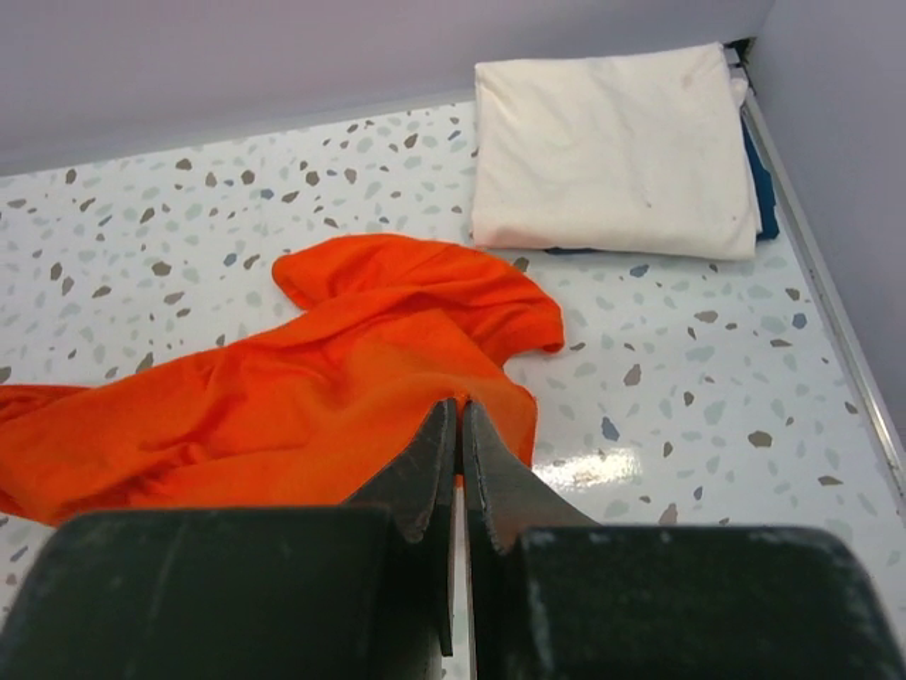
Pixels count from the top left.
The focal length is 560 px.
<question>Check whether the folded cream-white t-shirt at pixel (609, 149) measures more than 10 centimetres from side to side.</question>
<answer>yep</answer>
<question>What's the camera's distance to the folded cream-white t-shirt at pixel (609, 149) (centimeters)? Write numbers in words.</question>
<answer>fifty-one centimetres</answer>
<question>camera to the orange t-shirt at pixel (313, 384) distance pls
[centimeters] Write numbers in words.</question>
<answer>forty-six centimetres</answer>
